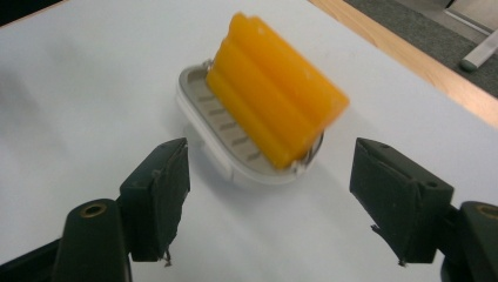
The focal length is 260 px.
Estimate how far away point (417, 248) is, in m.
0.069
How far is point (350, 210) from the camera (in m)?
0.215
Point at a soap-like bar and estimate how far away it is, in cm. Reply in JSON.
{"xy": [282, 101], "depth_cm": 18.6}
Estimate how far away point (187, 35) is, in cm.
30.8
